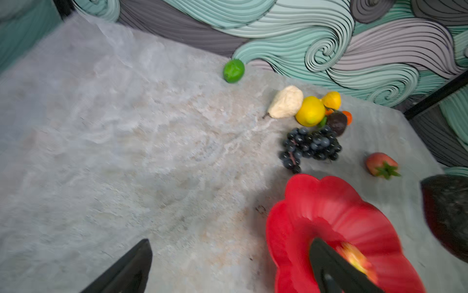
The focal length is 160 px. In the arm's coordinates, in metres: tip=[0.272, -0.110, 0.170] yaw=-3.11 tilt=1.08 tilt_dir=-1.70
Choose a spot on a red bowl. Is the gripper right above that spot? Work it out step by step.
Red bowl: pixel (322, 209)
Going straight down, the gripper lands at: (196, 257)
Error right in the picture ≈ 0.226 m
Error up in the picture ≈ 0.073 m
Picture right, in the arm's axes = (cos(yaw), sin(yaw)) = (cos(-3.11), sin(-3.11)) = (-1.000, -0.032)
Picture up, in the arm's axes = (-sin(yaw), cos(yaw)) = (0.032, -1.000)
Move = error right × picture right + error up × picture up = 0.226 × (-1.000, -0.032) + 0.073 × (0.032, -1.000) = (-0.224, -0.080) m
New position = tip + move = (0.272, -0.110) + (-0.224, -0.080) = (0.048, -0.190) m
Distance to move = √((-0.224)² + (-0.080)²) = 0.238 m
Lined up (within 0.02 m)? 0.238 ≥ 0.02, so no
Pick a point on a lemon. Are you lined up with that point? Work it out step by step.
Lemon: pixel (311, 114)
Going straight down, the gripper lands at: (196, 257)
Error right in the picture ≈ 0.252 m
Error up in the picture ≈ 0.288 m
Picture right, in the arm's axes = (cos(yaw), sin(yaw)) = (cos(-3.11), sin(-3.11)) = (-1.000, -0.032)
Picture up, in the arm's axes = (-sin(yaw), cos(yaw)) = (0.032, -1.000)
Move = error right × picture right + error up × picture up = 0.252 × (-1.000, -0.032) + 0.288 × (0.032, -1.000) = (-0.243, -0.296) m
New position = tip + move = (0.272, -0.110) + (-0.243, -0.296) = (0.029, -0.406) m
Distance to move = √((-0.243)² + (-0.296)²) = 0.383 m
Lined up (within 0.02 m)? 0.383 ≥ 0.02, so no
